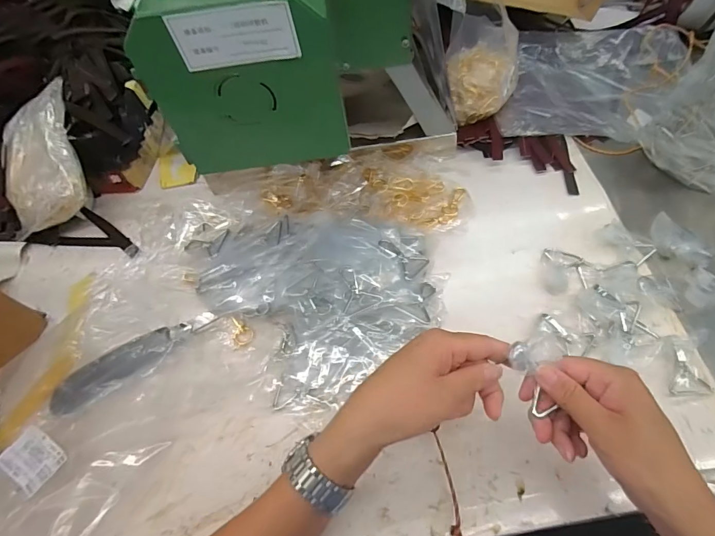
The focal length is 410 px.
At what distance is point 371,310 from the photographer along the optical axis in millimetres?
443

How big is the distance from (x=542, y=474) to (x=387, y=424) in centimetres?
19.0

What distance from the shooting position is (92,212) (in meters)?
0.605

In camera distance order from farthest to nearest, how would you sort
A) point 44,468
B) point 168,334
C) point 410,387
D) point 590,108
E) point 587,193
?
point 590,108 → point 587,193 → point 168,334 → point 44,468 → point 410,387

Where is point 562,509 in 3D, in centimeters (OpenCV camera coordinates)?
(19.1, 22.4, 35.9)

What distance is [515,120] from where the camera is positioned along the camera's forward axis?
1.934 feet

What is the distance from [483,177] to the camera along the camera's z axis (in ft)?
1.885

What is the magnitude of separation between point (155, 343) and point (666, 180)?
71.9 cm

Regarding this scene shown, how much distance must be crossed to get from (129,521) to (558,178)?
2.099 ft

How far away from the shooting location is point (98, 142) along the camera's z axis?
1.986ft

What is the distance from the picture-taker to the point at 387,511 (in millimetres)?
375

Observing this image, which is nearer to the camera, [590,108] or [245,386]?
[245,386]

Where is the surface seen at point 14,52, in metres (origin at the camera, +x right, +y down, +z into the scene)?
(-0.560, -0.356, 0.726)

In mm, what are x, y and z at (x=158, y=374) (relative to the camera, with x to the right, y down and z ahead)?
(-217, 118, 471)

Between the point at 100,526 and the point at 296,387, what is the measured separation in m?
0.201

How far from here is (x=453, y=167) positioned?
58.5 cm

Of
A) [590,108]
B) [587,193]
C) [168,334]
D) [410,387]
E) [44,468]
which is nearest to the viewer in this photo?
[410,387]

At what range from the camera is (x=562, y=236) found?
0.517 metres

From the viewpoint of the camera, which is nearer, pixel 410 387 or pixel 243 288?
pixel 410 387

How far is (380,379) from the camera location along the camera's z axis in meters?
0.321

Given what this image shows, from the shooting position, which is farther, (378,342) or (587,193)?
(587,193)

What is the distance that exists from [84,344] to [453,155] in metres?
0.503

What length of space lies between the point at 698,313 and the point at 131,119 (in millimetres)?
798
